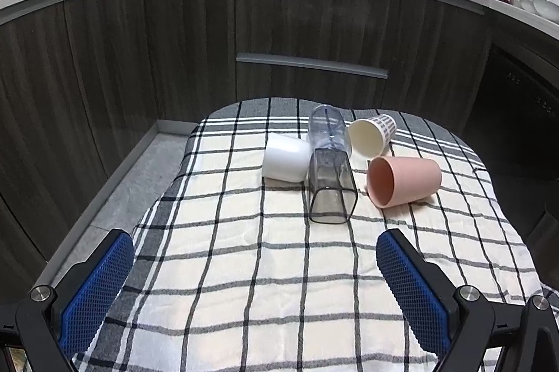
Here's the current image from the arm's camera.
Q1. Someone sees this photo reflected in a mirror. Which half, left or right, should they look at to find the pink cup located at column 395, row 180?
A1. Left

Q2. To shift a digital zoom from framing the pink cup located at column 395, row 180 to framing the white cup located at column 288, row 154, which horizontal direction must the view pan in the image, left or right?
A2. Left

